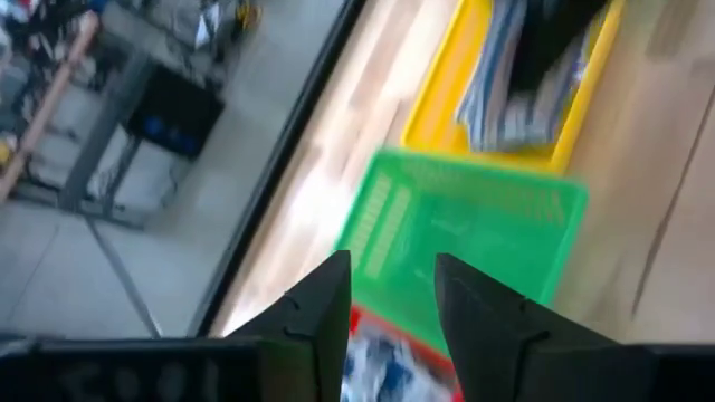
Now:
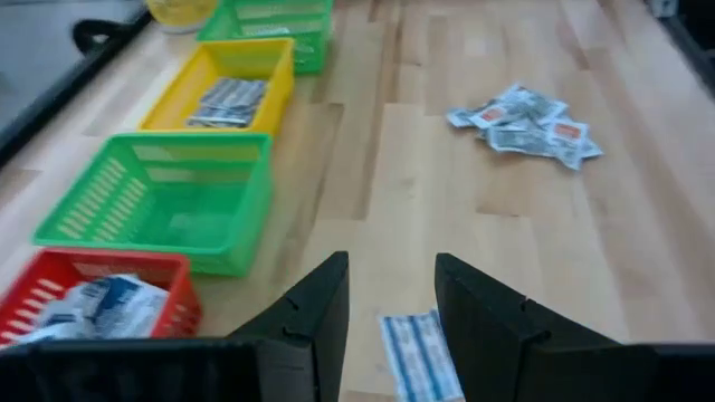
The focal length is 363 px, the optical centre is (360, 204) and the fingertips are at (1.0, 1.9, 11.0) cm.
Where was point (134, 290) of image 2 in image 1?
[409, 382]
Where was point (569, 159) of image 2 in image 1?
out of view
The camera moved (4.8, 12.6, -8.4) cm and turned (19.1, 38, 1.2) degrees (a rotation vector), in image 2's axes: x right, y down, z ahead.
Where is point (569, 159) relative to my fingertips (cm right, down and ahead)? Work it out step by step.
Same point in image 1: out of view, so can't triangulate
Depth ≈ 30.9 cm
Right of the camera = (x - centre x) * depth / focal length = (569 - 360) * 30.9 / 363 = 17.8 cm
Down from the camera = (y - centre y) * depth / focal length = (159 - 204) * 30.9 / 363 = -3.8 cm
From the fingertips = (right, down, depth) - fingertips = (17.8, -3.8, 30.9) - (1.0, 1.9, 11.0) = (16.8, -5.7, 19.9) cm
Would the fingertips close on that exact spot? no
